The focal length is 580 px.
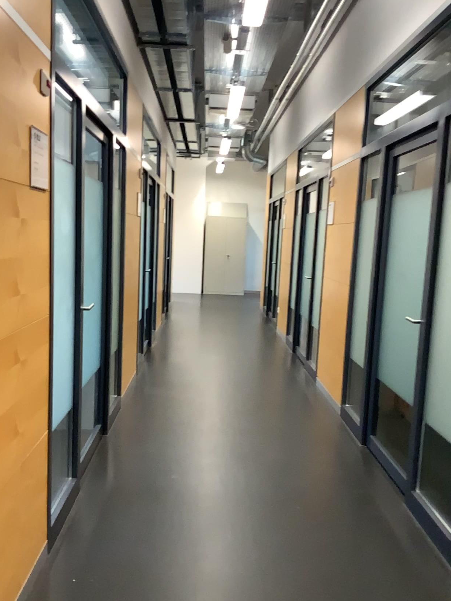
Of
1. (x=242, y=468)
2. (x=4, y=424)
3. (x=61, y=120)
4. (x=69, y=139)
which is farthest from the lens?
(x=242, y=468)

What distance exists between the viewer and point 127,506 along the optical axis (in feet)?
9.82

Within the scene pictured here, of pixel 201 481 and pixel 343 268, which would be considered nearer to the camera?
pixel 201 481

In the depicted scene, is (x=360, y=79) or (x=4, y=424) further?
(x=360, y=79)

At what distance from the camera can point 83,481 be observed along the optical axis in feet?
10.7

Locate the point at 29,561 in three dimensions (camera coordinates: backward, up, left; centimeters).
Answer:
(-223, -102, 77)

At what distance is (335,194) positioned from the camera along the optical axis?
16.4ft

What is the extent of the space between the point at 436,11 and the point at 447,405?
6.66ft

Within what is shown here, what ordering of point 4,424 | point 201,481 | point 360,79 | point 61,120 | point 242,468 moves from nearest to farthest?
point 4,424 < point 61,120 < point 201,481 < point 242,468 < point 360,79

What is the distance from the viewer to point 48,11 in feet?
7.28

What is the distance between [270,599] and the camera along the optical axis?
228 centimetres

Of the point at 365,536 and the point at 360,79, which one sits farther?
the point at 360,79

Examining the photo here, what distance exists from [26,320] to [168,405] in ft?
9.00

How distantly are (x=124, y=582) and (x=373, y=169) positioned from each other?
311cm

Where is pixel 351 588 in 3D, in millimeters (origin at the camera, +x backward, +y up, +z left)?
(-2385, -1187, -521)

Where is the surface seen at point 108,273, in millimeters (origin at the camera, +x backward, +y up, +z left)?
(-3978, 183, 804)

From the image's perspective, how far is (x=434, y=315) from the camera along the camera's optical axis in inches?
118

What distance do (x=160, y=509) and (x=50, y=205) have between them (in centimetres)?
163

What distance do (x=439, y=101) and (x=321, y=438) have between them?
236 cm

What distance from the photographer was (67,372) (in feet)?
9.43

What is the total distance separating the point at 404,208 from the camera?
389cm

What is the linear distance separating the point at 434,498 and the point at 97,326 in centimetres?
230

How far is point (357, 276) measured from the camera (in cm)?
447
